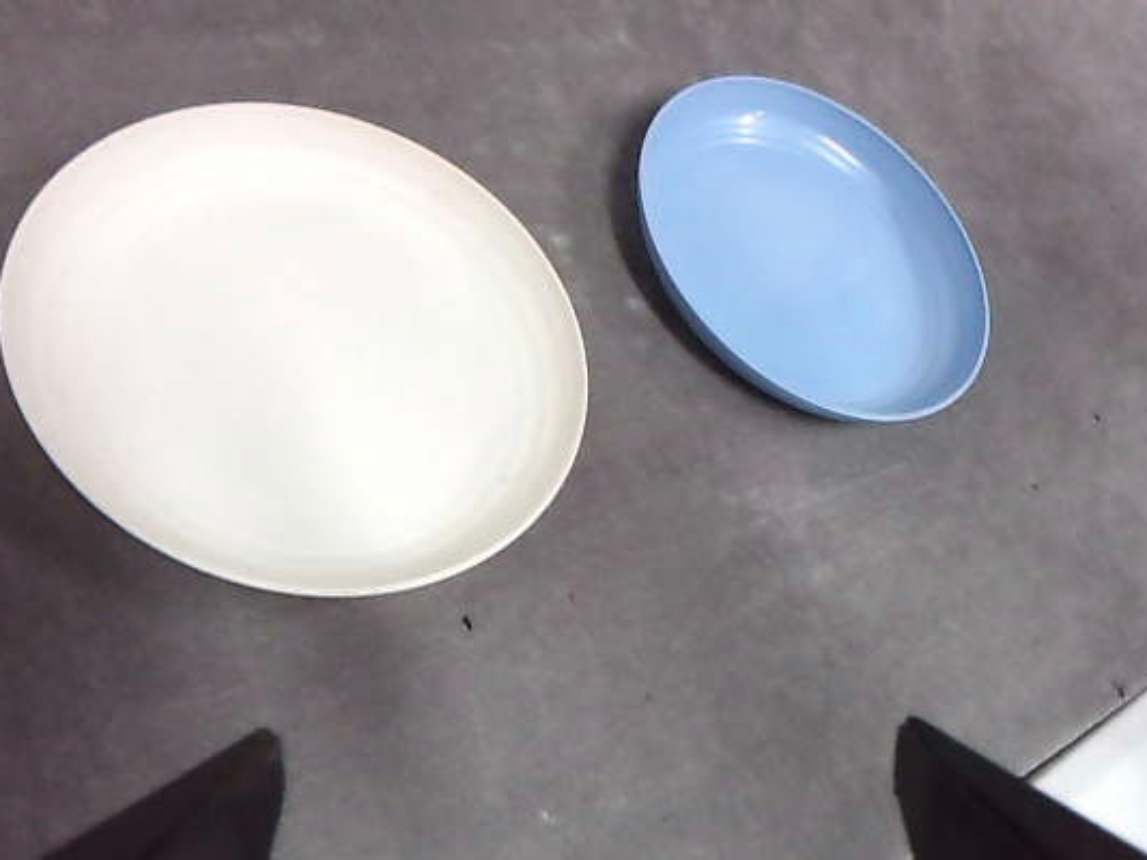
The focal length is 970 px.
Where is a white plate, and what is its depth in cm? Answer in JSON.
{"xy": [291, 347], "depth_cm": 36.5}
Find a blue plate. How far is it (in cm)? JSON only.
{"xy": [814, 241], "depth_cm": 50.7}
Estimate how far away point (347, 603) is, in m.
0.338
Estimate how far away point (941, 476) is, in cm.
48.1
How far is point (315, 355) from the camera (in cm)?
36.8
